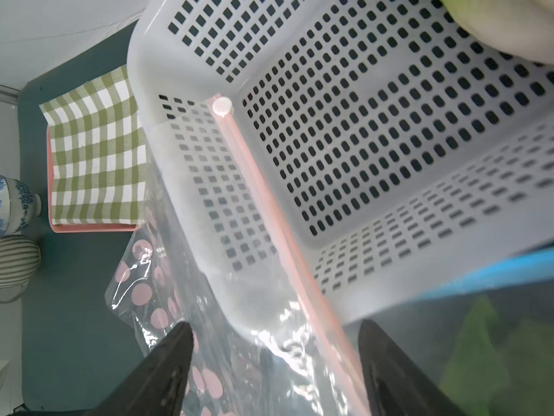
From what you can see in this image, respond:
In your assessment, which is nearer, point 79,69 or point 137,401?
point 137,401

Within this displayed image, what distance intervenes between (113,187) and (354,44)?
15.43 inches

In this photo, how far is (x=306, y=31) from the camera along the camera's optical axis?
0.235 meters

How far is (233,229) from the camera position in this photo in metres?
0.183

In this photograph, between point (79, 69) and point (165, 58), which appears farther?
point (79, 69)

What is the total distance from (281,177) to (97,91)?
14.80 inches

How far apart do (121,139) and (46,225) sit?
12.93 inches

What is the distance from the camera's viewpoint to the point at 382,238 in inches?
6.23

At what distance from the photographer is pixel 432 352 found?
199mm

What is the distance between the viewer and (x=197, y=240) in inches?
6.62

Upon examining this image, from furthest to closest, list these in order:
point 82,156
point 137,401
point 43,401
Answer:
point 43,401 → point 82,156 → point 137,401

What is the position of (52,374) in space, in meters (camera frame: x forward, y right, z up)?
(0.488, -0.478, -0.328)

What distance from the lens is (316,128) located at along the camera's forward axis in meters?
0.232

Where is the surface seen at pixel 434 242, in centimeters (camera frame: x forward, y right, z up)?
(11.7, 7.7, -1.6)

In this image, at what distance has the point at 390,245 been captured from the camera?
143 millimetres

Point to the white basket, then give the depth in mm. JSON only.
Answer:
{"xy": [363, 144], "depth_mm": 214}

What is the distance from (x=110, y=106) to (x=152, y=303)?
307 millimetres

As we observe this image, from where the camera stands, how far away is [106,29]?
40.0cm
